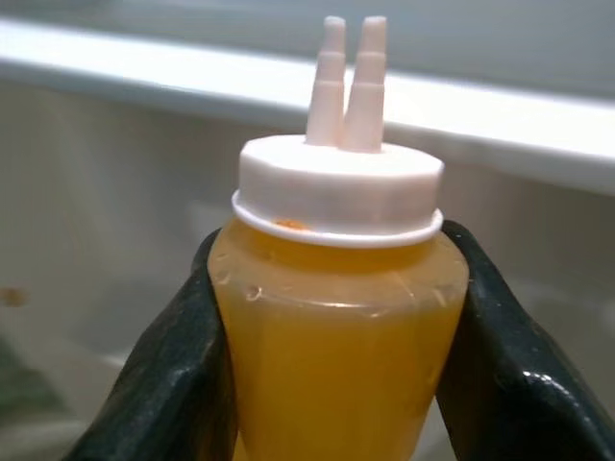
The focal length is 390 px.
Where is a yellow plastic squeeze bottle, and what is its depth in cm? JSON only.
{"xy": [340, 280], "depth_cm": 5.8}
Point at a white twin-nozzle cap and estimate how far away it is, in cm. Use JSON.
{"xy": [332, 186], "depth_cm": 5.6}
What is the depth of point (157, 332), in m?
0.059
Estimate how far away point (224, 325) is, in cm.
6.1
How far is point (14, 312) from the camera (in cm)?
25.0
